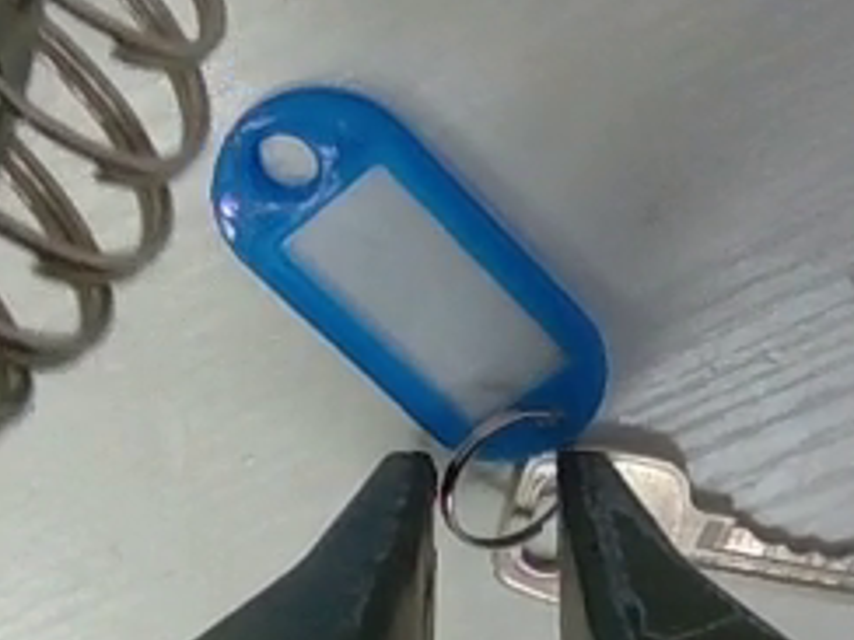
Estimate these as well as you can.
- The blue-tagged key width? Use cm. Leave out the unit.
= 2.1
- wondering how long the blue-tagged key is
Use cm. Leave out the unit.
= 4.9
